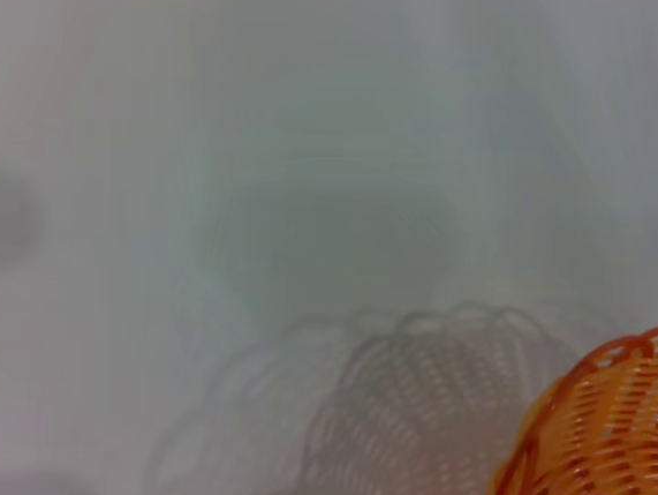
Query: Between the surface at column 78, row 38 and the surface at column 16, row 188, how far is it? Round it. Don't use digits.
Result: five centimetres
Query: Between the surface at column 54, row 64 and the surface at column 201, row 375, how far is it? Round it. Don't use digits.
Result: nine centimetres
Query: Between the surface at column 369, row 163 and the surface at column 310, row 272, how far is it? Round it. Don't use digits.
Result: five centimetres
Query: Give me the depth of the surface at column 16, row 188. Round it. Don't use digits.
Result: seventeen centimetres
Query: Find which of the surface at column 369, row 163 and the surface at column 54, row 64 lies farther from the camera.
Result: the surface at column 369, row 163
